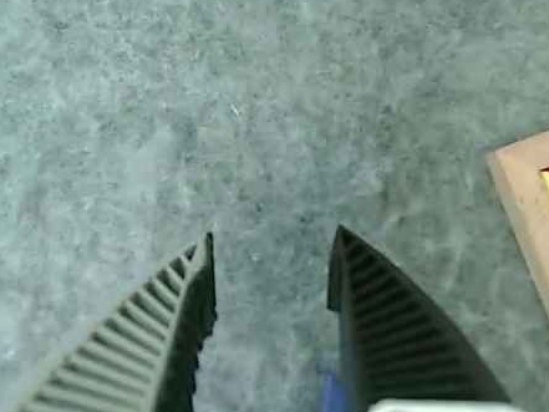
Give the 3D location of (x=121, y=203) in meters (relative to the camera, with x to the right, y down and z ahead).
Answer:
(-0.046, -0.001, 0.169)

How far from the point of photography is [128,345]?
9.4 cm

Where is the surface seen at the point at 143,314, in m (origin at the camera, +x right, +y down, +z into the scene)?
(-0.023, 0.019, 0.100)

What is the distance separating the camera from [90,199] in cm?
16.9

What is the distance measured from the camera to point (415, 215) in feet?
0.551

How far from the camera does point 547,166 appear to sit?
162 mm

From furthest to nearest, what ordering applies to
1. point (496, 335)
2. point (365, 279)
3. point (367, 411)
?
1. point (496, 335)
2. point (365, 279)
3. point (367, 411)

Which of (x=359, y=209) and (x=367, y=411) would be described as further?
(x=359, y=209)

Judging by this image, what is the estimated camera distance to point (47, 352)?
163 millimetres

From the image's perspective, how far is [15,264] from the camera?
0.546ft

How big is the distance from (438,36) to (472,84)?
0.060 feet

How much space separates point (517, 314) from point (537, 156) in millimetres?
46

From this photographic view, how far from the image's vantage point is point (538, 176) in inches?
6.35

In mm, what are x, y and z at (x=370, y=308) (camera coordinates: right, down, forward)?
(18, 19, 104)

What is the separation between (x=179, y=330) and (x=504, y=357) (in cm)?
10.7

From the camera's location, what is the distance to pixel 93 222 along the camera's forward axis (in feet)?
0.552

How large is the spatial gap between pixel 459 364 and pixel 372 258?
3.4 cm

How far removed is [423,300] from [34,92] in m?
0.134

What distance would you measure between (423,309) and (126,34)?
5.01 inches

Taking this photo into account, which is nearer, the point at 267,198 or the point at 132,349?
the point at 132,349

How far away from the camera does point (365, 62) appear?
0.573 ft

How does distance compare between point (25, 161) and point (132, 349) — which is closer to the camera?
point (132, 349)

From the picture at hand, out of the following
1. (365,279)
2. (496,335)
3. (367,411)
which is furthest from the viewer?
(496,335)
